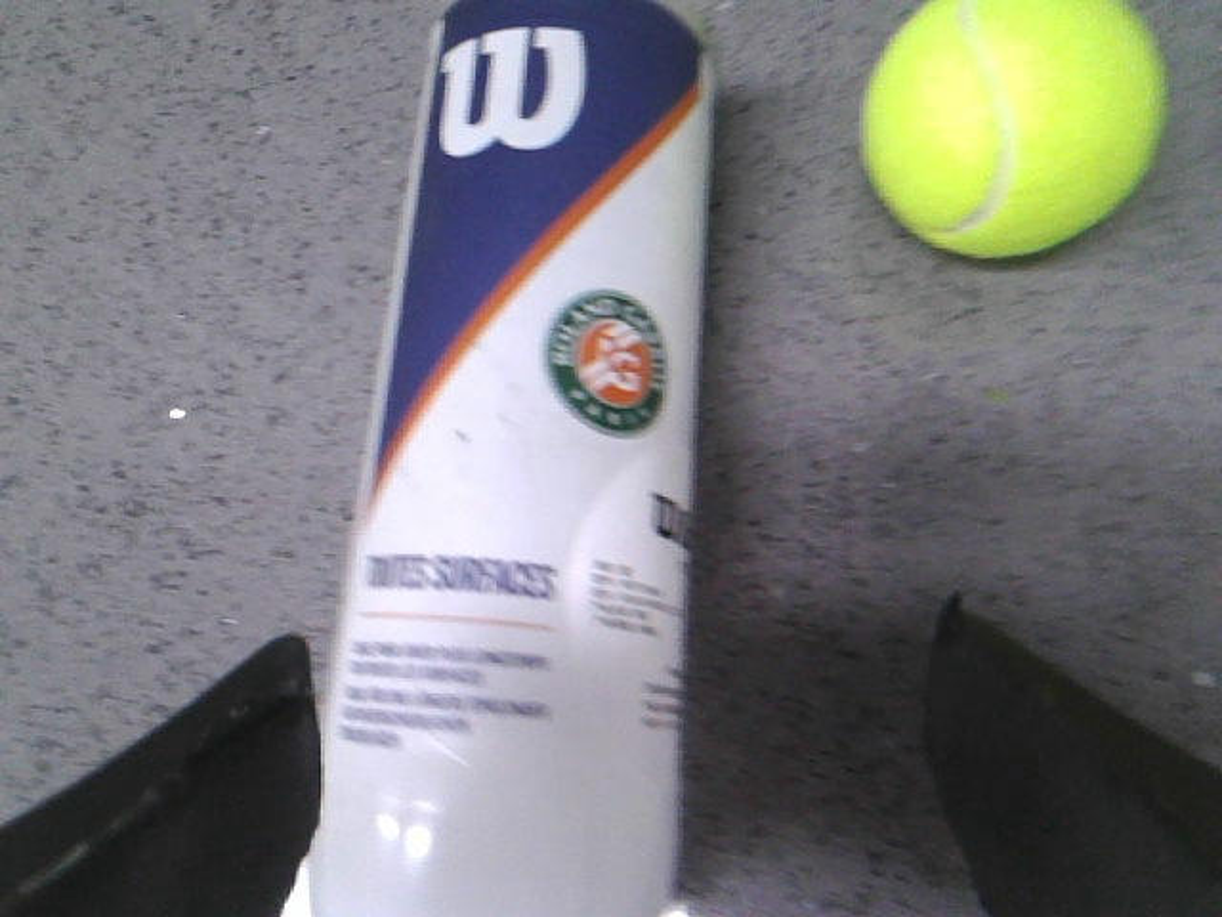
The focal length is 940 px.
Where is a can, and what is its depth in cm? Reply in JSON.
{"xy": [503, 721], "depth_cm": 16.7}
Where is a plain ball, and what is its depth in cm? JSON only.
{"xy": [1012, 113], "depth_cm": 20.5}
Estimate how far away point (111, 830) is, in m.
0.074
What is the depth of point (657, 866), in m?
0.183
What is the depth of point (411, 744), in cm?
16.8
